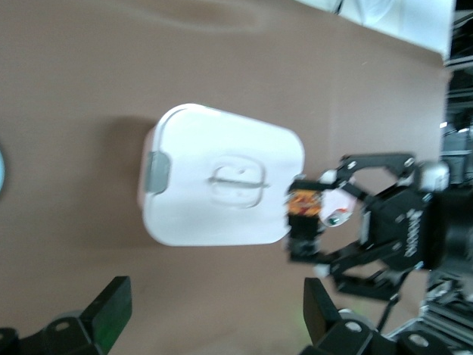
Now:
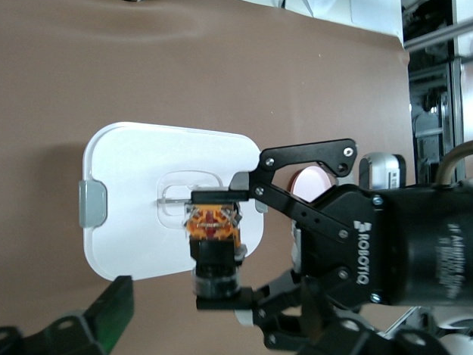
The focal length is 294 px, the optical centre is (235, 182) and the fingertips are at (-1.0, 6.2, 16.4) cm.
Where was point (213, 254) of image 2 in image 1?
[303, 225]
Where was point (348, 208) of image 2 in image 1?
[404, 201]
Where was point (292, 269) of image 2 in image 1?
[358, 240]
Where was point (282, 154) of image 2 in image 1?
[363, 159]
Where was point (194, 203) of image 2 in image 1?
[296, 188]
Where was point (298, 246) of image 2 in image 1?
[367, 224]
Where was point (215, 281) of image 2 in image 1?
[302, 244]
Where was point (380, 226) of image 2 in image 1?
[426, 216]
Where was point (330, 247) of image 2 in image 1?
[388, 227]
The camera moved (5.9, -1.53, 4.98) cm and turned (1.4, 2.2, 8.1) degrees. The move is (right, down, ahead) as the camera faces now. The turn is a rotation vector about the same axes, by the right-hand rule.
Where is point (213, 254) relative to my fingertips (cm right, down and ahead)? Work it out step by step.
In image 1: (303, 225)
Lens distortion: small
Corrected for the turn = (303, 225) rotated by (-1.4, -2.2, -8.1) degrees = (297, 223)
Disparity in x = 297 - 213 = 84 px
Pixels from centre = 297 - 235 = 62 px
Depth = (focal length * move right - pixels from centre * move ahead) / disparity = (294 * 5.9 - 62 * 4.98) / 84 = (1734.6 - 308.76) / 84 = 1425.84 / 84 = 17.0 cm
Right of the camera = (x - centre x) * depth / focal length = (213 - 235) * 17.0 / 294 = -1.3 cm
Down from the camera = (y - centre y) * depth / focal length = (254 - 182) * 17.0 / 294 = 4.2 cm
Offset = (right, down, depth) - fingertips = (-1.3, 4.2, 17.0) - (-1.0, 6.2, 16.4) = (-0.3, -2.0, 0.6) cm
Is that point where the fingertips would close? no
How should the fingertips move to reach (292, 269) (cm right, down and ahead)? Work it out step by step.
In image 1: (358, 240)
Lens distortion: small
Corrected for the turn = (358, 240) rotated by (-1.4, -2.2, -8.1) degrees = (353, 230)
Disparity in x = 353 - 292 = 61 px
Pixels from centre = 353 - 235 = 118 px
Depth = (focal length * move right - pixels from centre * move ahead) / disparity = (294 * 5.9 - 118 * 4.98) / 61 = (1734.6 - 587.64) / 61 = 1146.96 / 61 = 18.8 cm
Right of the camera = (x - centre x) * depth / focal length = (292 - 235) * 18.8 / 294 = 3.6 cm
Down from the camera = (y - centre y) * depth / focal length = (269 - 182) * 18.8 / 294 = 5.6 cm
Offset = (right, down, depth) - fingertips = (3.6, 5.6, 18.8) - (-1.0, 6.2, 16.4) = (4.6, -0.6, 2.4) cm
Is that point where the fingertips would close? no
